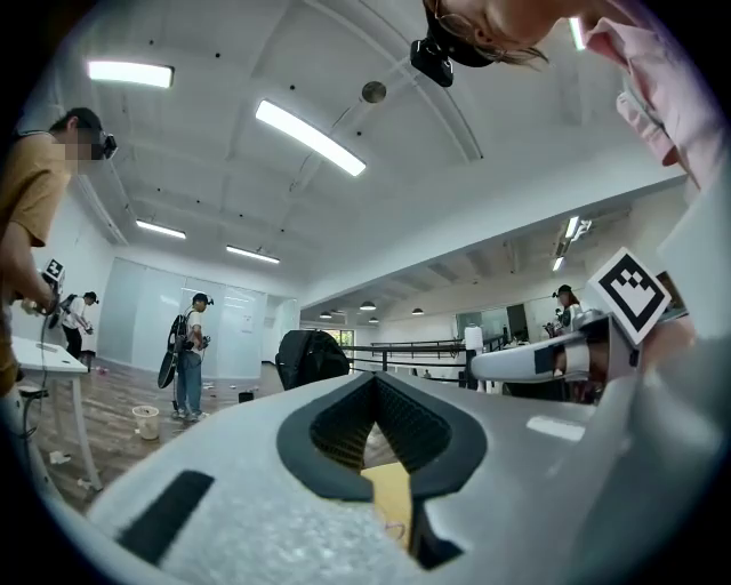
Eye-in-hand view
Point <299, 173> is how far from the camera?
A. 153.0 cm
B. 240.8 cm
B
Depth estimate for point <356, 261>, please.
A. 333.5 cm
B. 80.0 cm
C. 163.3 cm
A
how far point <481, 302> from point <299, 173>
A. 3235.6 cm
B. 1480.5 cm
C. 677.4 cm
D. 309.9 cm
C
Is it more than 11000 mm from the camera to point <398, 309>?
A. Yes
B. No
B
